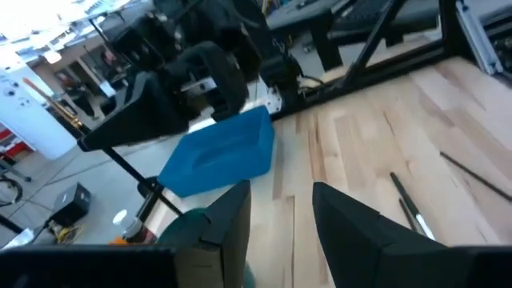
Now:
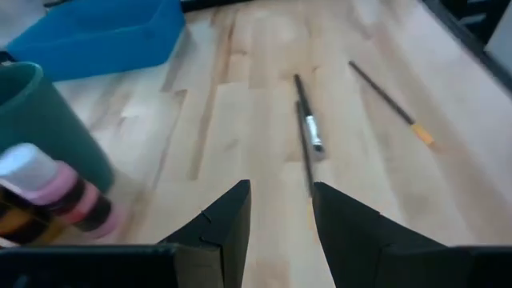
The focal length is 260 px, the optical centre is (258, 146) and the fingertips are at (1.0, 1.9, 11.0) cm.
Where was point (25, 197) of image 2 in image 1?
out of view
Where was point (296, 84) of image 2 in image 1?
[394, 182]
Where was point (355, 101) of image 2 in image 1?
[460, 193]
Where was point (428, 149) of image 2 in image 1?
out of view
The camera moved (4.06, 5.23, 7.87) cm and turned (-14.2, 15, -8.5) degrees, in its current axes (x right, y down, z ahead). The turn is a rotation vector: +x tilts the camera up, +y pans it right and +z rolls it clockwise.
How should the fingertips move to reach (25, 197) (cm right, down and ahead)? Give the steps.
Same point in image 1: out of view, so can't triangulate
Depth ≈ 18.3 cm
Right of the camera ≈ -16.6 cm
Down from the camera ≈ 3.6 cm
Offset = (right, down, depth) - fingertips = (-16.6, 3.6, 18.3) - (1.0, 1.9, 11.0) = (-17.6, 1.7, 7.3) cm
Would the fingertips close on that exact spot? no
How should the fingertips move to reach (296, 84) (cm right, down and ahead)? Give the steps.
Same point in image 1: (394, 182)
Lens distortion: small
Corrected for the turn = (394, 182) rotated by (14.2, -15, 8.5) degrees = (314, 130)
Disparity in y = 130 - 84 = 46 px
Pixels from centre = 130 - 146 = -16 px
Depth = (focal length * move down - pixels from centre * move ahead) / disparity = (260 * 5.23 - (-16) * 7.87) / 46 = (1359.8 - (-125.92)) / 46 = 1485.72 / 46 = 32.3 cm
Right of the camera = (x - centre x) * depth / focal length = (296 - 258) * 32.3 / 260 = 4.7 cm
Down from the camera = (y - centre y) * depth / focal length = (84 - 146) * 32.3 / 260 = -7.7 cm
Offset = (right, down, depth) - fingertips = (4.7, -7.7, 32.3) - (1.0, 1.9, 11.0) = (3.7, -9.6, 21.3) cm
Would the fingertips close on that exact spot? no
